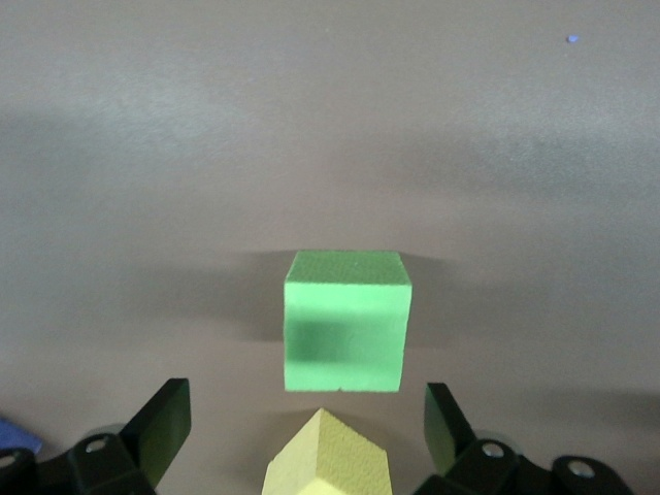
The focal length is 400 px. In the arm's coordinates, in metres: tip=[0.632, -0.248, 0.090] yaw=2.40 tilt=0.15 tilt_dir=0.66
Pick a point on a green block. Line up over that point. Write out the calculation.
Green block: at (345, 321)
Spot straight below the gripper: (314, 359)
Gap right in the picture ≈ 0.016 m
Gap up in the picture ≈ 0.021 m
Picture right, in the arm's axes = (cos(yaw), sin(yaw)) = (cos(2.40), sin(2.40)) = (-0.737, 0.675)
Picture up, in the arm's axes = (-sin(yaw), cos(yaw)) = (-0.675, -0.737)
Move = gap right × picture right + gap up × picture up = 0.016 × (-0.737, 0.675) + 0.021 × (-0.675, -0.737) = (-0.026, -0.005) m
Goal = tip + move = (0.632, -0.248) + (-0.026, -0.005) = (0.606, -0.253) m
Length of the move = √((-0.026)² + (-0.005)²) = 0.026 m
Lined up to begin with (within 0.02 m)? 0.026 ≥ 0.02, so no
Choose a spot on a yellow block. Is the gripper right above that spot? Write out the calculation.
Yellow block: at (328, 456)
Spot straight below the gripper: (314, 359)
Gap right in the picture ≈ 0.004 m
Gap up in the picture ≈ -0.080 m
Picture right, in the arm's axes = (cos(yaw), sin(yaw)) = (cos(2.40), sin(2.40)) = (-0.737, 0.675)
Picture up, in the arm's axes = (-sin(yaw), cos(yaw)) = (-0.675, -0.737)
Move = gap right × picture right + gap up × picture up = 0.004 × (-0.737, 0.675) + (-0.080) × (-0.675, -0.737) = (0.051, 0.062) m
Goal = tip + move = (0.632, -0.248) + (0.051, 0.062) = (0.683, -0.186) m
Length of the move = √(0.051² + 0.062²) = 0.080 m
Lined up (within 0.02 m)? 0.080 ≥ 0.02, so no
